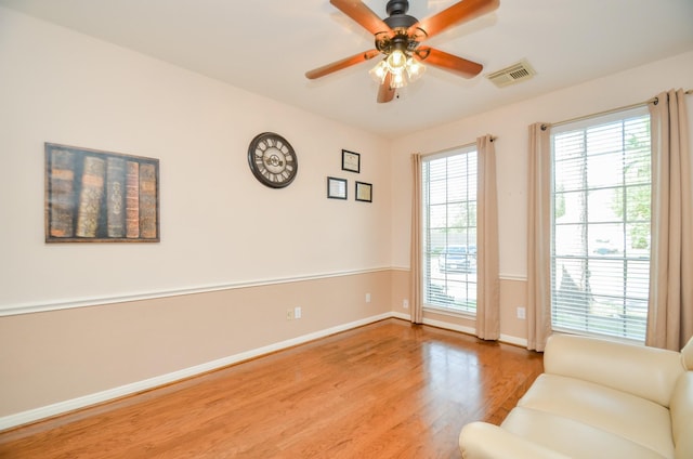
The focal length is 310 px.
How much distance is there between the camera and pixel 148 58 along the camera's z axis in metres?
2.51

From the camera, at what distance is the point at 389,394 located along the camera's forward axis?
7.86 feet

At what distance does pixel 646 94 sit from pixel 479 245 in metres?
1.99

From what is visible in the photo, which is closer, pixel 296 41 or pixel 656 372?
pixel 656 372

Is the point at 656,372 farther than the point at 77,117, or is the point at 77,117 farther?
the point at 77,117

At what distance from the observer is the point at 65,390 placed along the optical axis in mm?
2139

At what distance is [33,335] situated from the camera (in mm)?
2041

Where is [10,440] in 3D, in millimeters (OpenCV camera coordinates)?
(-2042, 1279, 1857)

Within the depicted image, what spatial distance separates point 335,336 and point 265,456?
6.79ft

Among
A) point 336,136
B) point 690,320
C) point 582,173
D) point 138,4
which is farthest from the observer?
point 336,136

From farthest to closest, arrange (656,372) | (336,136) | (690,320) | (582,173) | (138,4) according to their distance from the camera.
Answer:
(336,136)
(582,173)
(690,320)
(138,4)
(656,372)

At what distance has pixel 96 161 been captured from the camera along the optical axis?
2.26 m

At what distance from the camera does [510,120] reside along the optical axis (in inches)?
138

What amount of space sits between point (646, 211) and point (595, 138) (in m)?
0.82

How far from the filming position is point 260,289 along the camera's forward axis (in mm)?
3180

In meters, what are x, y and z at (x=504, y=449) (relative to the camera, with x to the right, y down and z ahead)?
(0.49, 0.69, 0.96)

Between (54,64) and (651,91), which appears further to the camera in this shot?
(651,91)

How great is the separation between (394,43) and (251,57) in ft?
4.53

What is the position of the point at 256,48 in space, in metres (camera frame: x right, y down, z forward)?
(-0.72, -1.44, 2.42)

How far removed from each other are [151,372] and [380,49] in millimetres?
2937

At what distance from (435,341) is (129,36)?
4.05 m

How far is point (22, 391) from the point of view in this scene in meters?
2.00

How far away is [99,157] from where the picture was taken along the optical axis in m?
2.27
